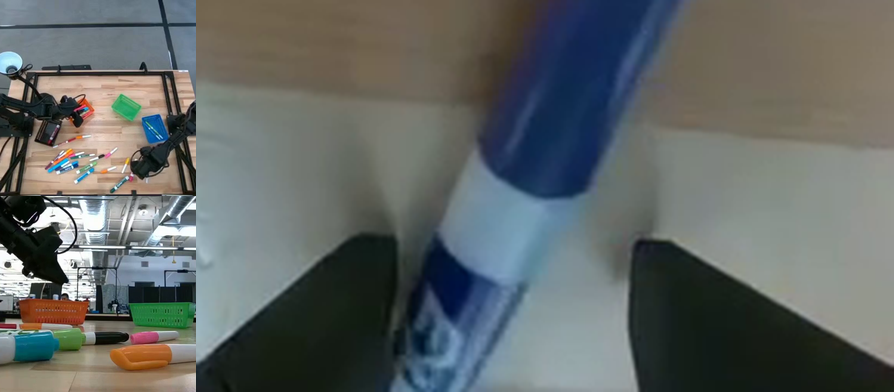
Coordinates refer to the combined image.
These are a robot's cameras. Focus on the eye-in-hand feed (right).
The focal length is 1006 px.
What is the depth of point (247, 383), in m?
0.072
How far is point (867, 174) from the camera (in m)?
0.104
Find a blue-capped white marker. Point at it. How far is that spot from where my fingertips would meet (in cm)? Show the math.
Where the fingertips would meet: pixel (506, 271), depth ~ 10.9 cm
Blue-capped white marker: pixel (577, 128), depth ~ 8.9 cm
Ahead = object depth - fingertip depth = 8.9 - 10.9 = -2.0 cm
Right of the fingertips ~ 0.4 cm
Down from the fingertips ~ -1.6 cm
Distance = sqrt(ahead**2 + right**2 + down**2) = sqrt((-2.0)**2 + 0.4**2 + (-1.6)**2) = 2.6 cm
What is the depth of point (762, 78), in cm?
9.7
